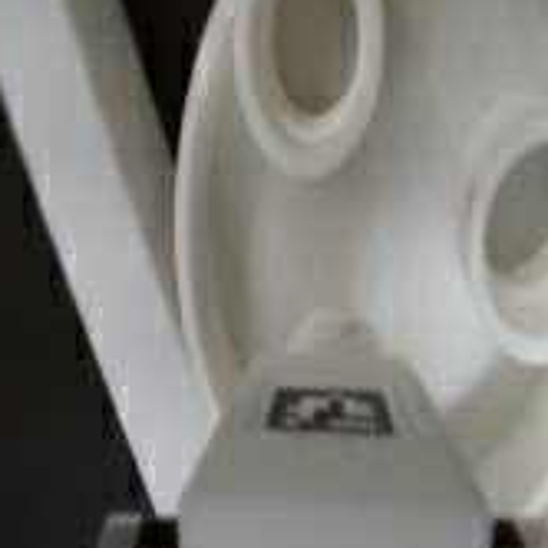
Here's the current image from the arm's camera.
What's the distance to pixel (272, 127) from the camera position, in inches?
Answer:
4.9 in.
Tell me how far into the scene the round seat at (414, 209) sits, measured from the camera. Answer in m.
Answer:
0.139 m.
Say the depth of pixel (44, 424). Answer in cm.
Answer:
17.2 cm.
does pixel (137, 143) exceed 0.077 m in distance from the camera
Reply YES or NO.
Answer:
YES.
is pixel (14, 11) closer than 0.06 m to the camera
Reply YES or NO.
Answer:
NO.
